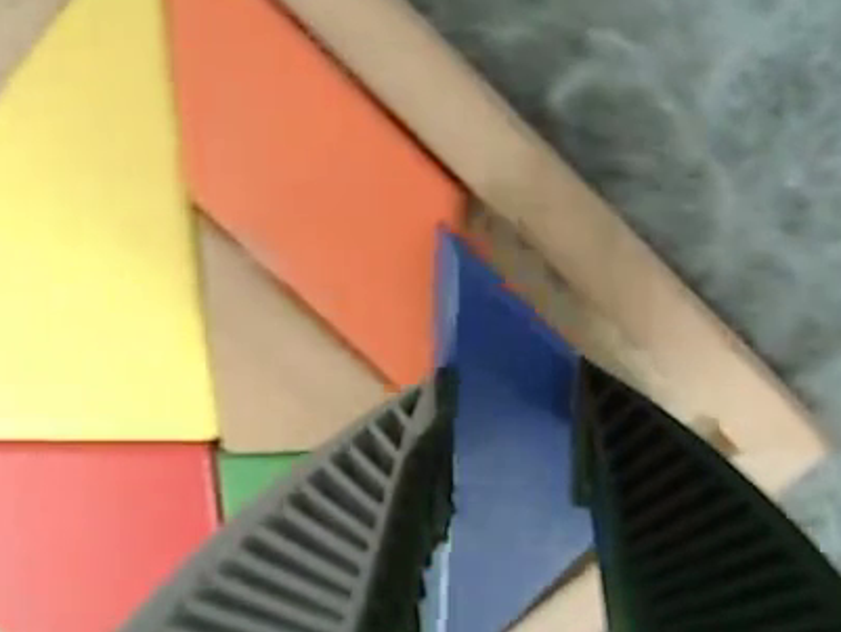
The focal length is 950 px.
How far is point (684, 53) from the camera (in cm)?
12.2
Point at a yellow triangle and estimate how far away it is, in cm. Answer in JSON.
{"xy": [51, 244], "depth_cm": 12.0}
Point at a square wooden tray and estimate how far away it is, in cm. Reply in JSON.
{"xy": [619, 318], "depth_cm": 12.6}
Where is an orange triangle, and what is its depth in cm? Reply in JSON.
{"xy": [300, 158], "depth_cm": 11.6}
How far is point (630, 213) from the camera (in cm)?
12.8
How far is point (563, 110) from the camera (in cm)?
12.4
